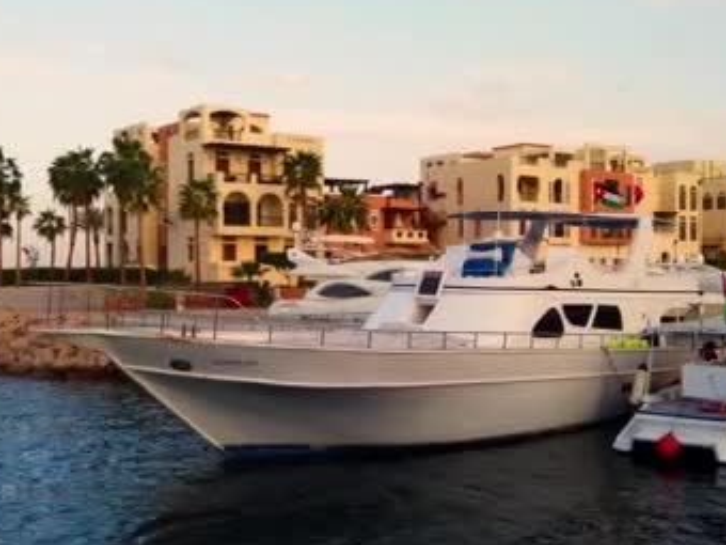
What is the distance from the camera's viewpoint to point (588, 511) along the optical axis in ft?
46.5

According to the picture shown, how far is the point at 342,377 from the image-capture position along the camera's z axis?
15659mm

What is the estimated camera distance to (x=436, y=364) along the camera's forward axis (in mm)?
16413

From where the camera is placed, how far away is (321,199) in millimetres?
58377

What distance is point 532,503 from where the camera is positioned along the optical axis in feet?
47.8

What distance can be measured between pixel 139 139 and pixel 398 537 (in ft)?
165

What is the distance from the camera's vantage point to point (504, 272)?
1932cm

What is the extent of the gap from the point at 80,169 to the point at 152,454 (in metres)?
37.3

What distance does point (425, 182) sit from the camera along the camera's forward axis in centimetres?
6903

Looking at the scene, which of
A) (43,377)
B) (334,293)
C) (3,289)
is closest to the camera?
(43,377)

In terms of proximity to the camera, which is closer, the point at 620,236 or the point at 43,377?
the point at 43,377

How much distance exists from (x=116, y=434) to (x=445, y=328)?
766 cm

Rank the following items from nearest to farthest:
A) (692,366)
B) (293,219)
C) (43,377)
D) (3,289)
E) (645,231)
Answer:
(692,366) → (645,231) → (43,377) → (3,289) → (293,219)

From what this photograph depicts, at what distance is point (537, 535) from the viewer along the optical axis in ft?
42.6

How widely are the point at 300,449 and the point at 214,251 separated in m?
39.6

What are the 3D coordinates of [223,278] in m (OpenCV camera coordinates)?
(-8.45, 0.39, 54.65)

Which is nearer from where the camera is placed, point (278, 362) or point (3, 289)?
point (278, 362)

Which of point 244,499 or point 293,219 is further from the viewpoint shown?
point 293,219

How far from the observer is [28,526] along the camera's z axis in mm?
13170

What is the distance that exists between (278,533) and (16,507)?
451 cm

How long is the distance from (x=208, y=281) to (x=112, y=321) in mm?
38788

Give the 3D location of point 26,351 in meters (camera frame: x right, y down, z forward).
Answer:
(-11.92, 2.80, 31.92)

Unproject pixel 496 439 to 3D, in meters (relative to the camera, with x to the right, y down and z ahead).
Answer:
(2.64, 3.30, 18.06)
